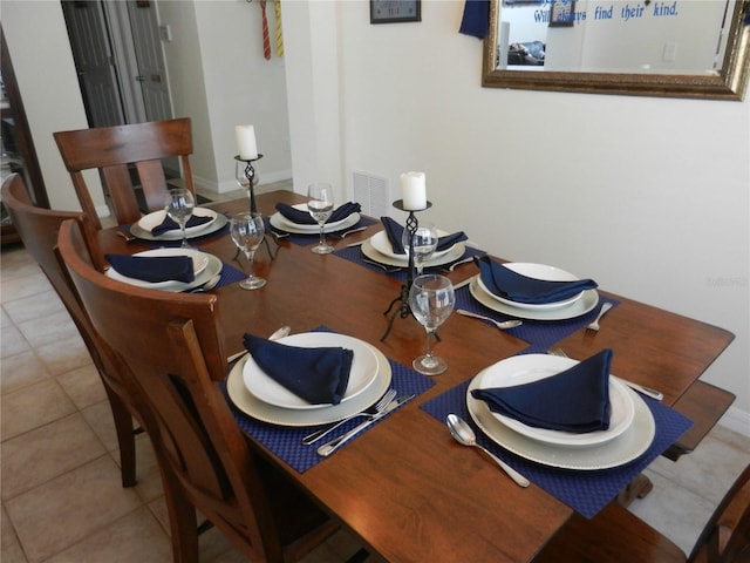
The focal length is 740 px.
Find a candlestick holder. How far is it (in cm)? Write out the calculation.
Position in the image: (409, 269)
Edges: (384, 340), (414, 209)
Size in pixels = sqrt((414 - 384)^2 + (340 - 209)^2) = 134 px
Physical size ≈ 27.8 cm
Distance from the camera = focal length * physical size / size in pixels = 740 * 27.8 / 134 = 153.5 cm
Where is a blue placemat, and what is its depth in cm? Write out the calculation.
Position in the image: (566, 480)
Edges: (421, 407), (646, 466)
Size in pixels = sqrt((646 - 421)^2 + (466 - 407)^2) = 233 px
Physical size ≈ 34.3 cm
Distance from the camera = focal length * physical size / size in pixels = 740 * 34.3 / 233 = 108.9 cm
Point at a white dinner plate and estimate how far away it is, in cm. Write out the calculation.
Position in the image: (563, 453)
Edges: (481, 429), (647, 446)
Size in pixels = sqrt((647 - 481)^2 + (446 - 429)^2) = 167 px
Physical size ≈ 25.5 cm
Distance from the camera = focal length * physical size / size in pixels = 740 * 25.5 / 167 = 113.0 cm
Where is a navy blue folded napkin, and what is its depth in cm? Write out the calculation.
Position in the image: (559, 398)
Edges: (475, 398), (608, 391)
Size in pixels = sqrt((608 - 475)^2 + (398 - 391)^2) = 133 px
Physical size ≈ 21.3 cm
Distance from the camera = focal length * physical size / size in pixels = 740 * 21.3 / 133 = 118.5 cm
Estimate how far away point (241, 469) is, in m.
1.21
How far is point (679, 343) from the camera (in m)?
1.43
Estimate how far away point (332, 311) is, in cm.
157.7
